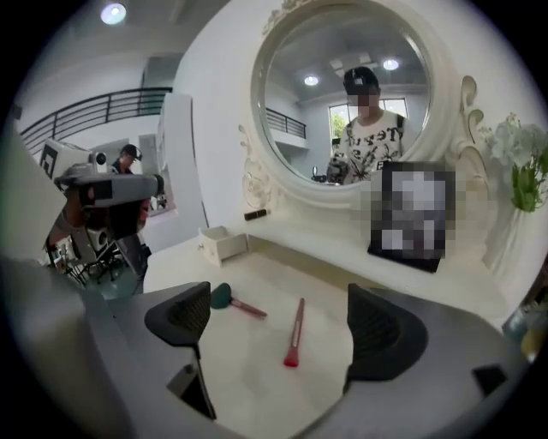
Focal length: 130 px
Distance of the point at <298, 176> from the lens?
Close to 34.6 centimetres.
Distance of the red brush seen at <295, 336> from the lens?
Close to 15.6 centimetres.
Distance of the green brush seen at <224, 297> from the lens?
Close to 22.9 centimetres.
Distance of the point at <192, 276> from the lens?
Close to 29.9 centimetres.
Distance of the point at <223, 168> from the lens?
Close to 69.5 centimetres.
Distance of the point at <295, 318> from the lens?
Close to 19.0 centimetres.
